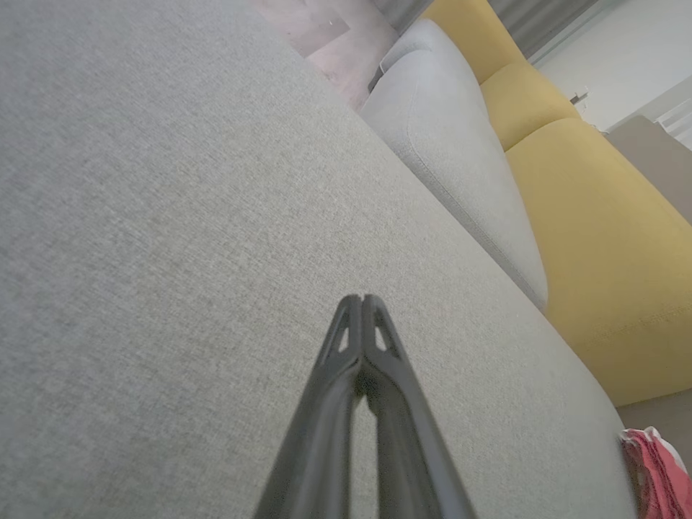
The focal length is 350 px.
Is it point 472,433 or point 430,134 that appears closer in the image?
point 472,433

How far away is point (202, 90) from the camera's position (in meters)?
0.228

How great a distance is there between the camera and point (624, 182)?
0.994 metres

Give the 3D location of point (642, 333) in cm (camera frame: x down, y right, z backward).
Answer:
(15.7, 63.4, -70.4)

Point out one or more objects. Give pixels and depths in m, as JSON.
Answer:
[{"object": "garment", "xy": [659, 476], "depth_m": 0.412}]

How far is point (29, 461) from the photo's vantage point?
0.103m

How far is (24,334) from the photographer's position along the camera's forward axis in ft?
0.378

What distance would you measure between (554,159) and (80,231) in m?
1.516

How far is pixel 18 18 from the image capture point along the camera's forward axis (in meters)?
0.168

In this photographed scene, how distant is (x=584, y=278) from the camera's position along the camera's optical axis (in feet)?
2.788

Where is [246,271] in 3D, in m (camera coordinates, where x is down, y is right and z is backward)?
(0.006, -0.050, -0.181)

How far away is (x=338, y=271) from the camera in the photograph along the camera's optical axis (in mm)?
226

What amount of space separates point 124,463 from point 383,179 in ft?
0.973

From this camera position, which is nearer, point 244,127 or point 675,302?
point 244,127

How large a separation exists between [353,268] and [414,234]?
11.0 cm

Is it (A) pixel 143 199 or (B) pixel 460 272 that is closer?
(A) pixel 143 199

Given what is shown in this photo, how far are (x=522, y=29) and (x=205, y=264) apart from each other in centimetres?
404.0

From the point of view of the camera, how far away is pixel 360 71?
1826 mm
